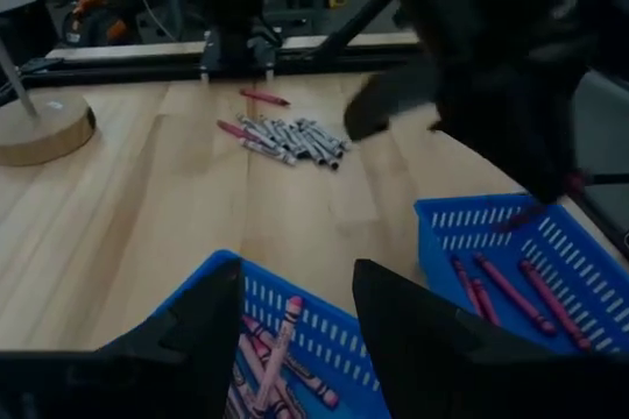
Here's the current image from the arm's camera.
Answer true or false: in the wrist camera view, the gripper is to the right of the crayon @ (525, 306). False
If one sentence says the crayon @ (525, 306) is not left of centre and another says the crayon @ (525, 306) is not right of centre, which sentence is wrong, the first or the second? The second
